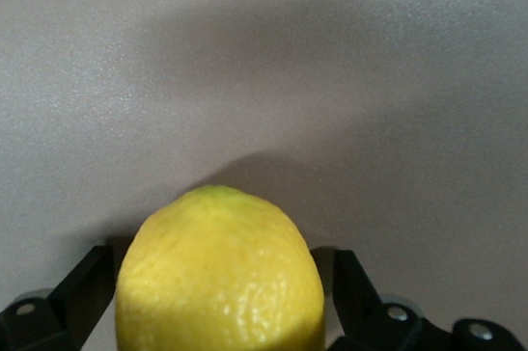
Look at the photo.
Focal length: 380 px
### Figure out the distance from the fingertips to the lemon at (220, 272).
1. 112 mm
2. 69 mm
2.

